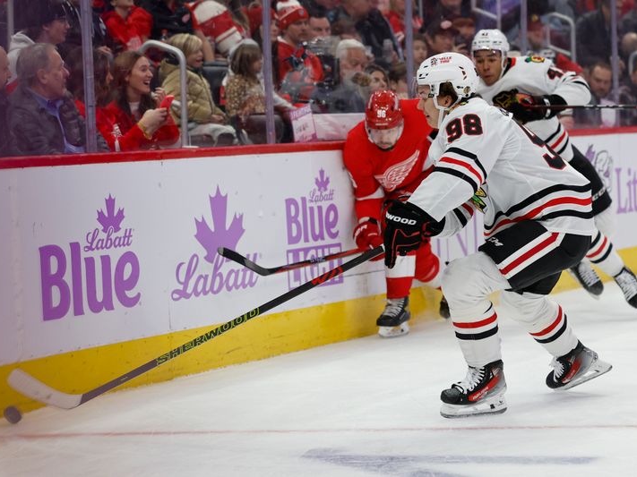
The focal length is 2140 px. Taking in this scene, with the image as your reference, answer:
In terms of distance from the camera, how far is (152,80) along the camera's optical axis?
8.57 metres

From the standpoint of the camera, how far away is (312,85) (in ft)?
33.3

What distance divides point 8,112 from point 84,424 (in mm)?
1209

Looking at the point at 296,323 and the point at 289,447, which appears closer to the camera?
the point at 289,447

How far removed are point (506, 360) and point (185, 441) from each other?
7.94ft

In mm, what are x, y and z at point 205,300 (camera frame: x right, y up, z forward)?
(-446, -244, 8464)

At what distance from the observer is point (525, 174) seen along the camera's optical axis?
662cm

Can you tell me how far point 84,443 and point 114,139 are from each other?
81.9 inches

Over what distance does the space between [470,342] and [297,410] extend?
0.69 meters

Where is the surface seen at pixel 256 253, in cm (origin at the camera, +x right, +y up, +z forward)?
(-26, -6, 891)

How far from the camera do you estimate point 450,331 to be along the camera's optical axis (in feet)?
32.6

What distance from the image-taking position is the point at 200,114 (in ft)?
29.4

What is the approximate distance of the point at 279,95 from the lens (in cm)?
977

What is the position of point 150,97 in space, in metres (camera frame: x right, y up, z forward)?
(-0.67, 0.56, 8.55)

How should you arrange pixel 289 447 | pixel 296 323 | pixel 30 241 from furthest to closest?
pixel 296 323
pixel 30 241
pixel 289 447

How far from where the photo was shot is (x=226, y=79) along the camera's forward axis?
934 centimetres

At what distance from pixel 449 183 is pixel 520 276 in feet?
1.63

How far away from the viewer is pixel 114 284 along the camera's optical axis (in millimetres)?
7739

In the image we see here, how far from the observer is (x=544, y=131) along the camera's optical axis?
33.7ft

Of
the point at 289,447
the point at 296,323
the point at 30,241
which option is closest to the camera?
the point at 289,447

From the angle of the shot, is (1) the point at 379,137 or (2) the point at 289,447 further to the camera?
(1) the point at 379,137

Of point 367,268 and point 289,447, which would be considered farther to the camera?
point 367,268

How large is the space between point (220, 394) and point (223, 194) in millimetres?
1275
